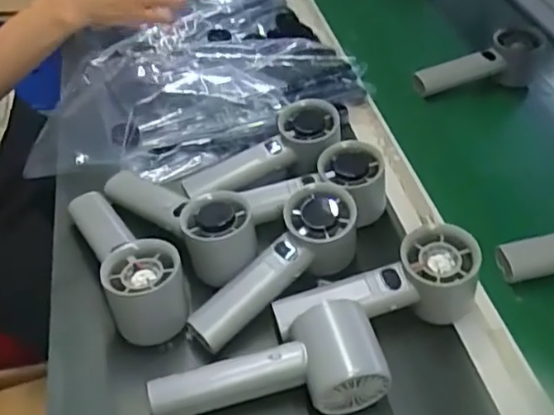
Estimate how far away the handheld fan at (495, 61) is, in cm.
73.7
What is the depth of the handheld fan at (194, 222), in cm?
52.5
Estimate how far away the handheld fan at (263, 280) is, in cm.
48.7
